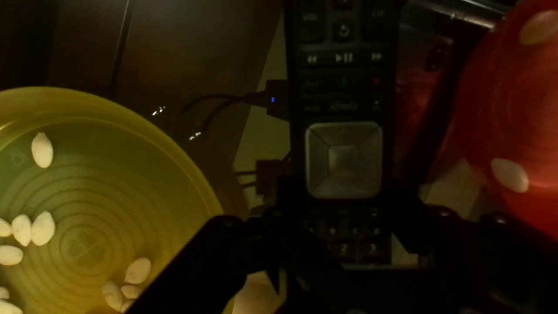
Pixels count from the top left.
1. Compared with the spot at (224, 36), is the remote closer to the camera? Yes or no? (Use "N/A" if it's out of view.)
yes
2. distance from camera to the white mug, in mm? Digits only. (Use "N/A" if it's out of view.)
N/A
